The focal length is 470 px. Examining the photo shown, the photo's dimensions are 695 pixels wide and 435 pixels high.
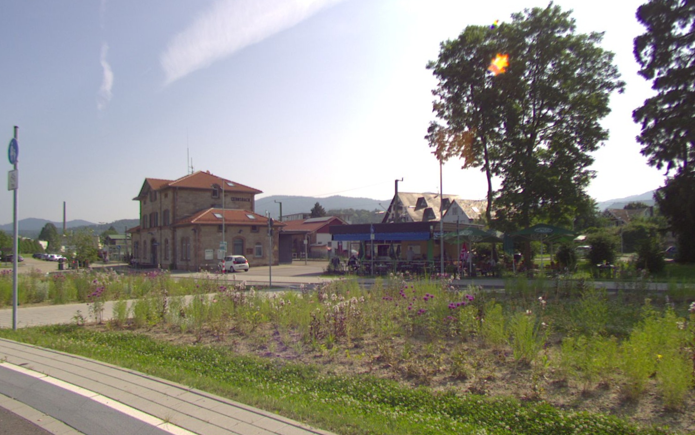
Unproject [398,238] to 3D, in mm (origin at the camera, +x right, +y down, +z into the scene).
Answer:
(3503, 1415, 32773)

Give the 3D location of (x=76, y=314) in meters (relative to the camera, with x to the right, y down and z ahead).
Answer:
(-5.98, 2.08, 9.77)

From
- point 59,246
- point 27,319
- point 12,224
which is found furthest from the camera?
point 59,246

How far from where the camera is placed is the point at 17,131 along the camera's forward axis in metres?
7.18

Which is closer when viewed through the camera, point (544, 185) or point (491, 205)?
point (544, 185)

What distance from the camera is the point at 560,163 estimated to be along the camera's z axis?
2691cm

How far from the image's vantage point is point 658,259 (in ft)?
96.3

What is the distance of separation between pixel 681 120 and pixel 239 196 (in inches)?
1574

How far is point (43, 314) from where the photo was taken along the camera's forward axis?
388 inches

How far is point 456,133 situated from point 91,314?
29167 millimetres

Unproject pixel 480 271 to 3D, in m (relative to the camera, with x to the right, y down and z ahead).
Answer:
(7.85, 3.16, 28.45)

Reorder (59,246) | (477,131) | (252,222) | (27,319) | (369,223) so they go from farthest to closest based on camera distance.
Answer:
(252,222) → (477,131) → (369,223) → (59,246) → (27,319)

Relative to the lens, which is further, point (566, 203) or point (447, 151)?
point (447, 151)

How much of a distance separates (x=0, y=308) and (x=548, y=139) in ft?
95.4

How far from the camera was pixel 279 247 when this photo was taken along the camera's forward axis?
5347 cm

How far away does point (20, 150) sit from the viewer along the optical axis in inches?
276

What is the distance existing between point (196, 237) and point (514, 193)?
29.0 metres

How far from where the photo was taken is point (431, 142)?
34.0 meters

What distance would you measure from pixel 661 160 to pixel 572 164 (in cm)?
1080

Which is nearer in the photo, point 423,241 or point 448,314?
point 448,314

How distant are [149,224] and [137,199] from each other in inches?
210

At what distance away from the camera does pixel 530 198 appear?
25152mm

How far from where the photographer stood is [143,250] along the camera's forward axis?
2249 inches
